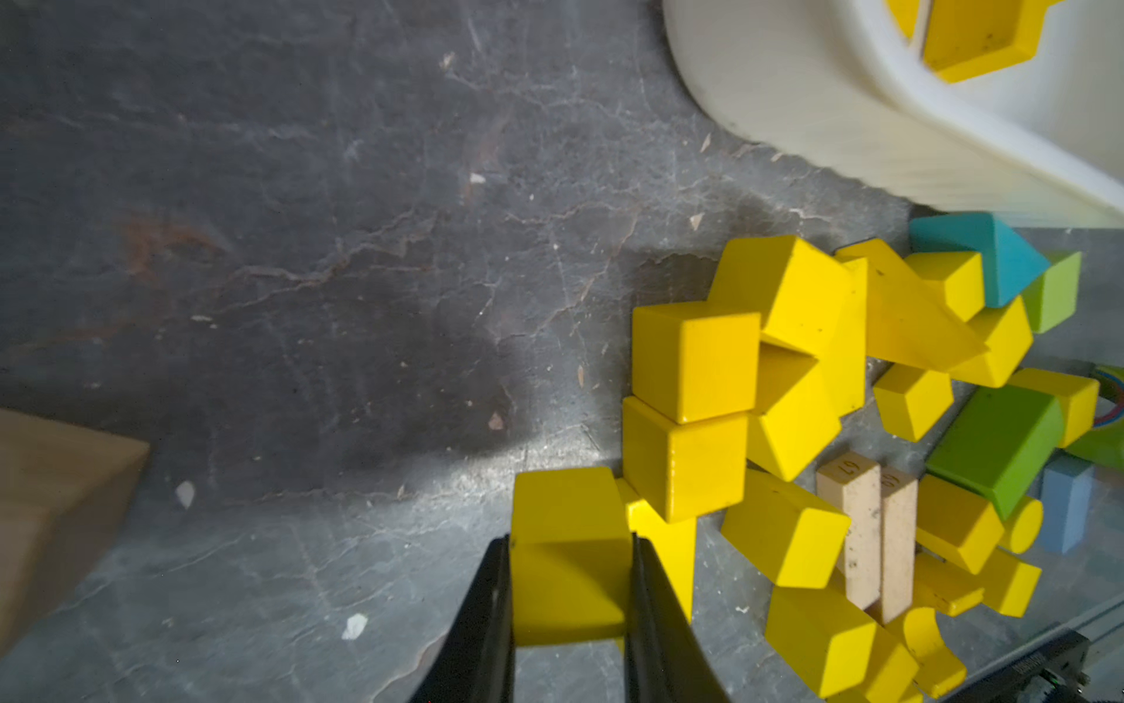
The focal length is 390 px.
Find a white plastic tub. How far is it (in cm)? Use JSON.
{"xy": [805, 74], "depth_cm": 9.0}
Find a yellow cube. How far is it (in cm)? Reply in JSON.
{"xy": [778, 279], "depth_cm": 12.1}
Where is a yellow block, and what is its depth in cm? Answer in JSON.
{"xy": [571, 538], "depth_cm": 7.9}
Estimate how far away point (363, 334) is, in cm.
10.7
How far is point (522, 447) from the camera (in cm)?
13.0
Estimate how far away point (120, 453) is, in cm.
8.8
